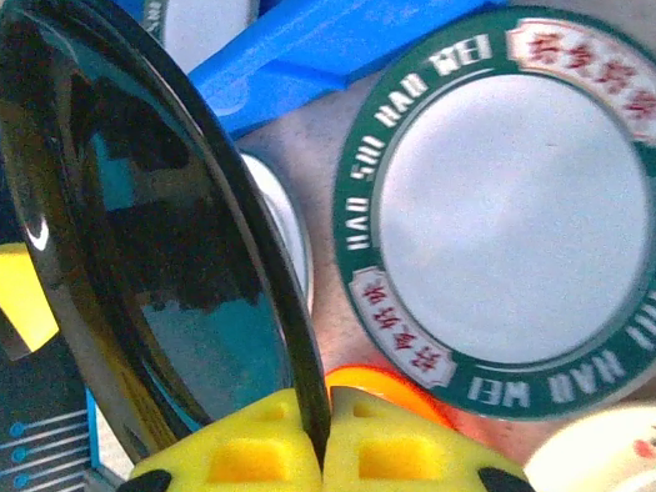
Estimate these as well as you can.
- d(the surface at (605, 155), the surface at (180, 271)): 16.3 centimetres
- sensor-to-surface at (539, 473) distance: 22.0 centimetres
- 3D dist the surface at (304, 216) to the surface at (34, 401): 61.2 centimetres
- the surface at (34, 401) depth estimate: 70.7 centimetres
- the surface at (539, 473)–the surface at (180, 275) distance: 18.4 centimetres
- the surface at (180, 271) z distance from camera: 13.6 centimetres
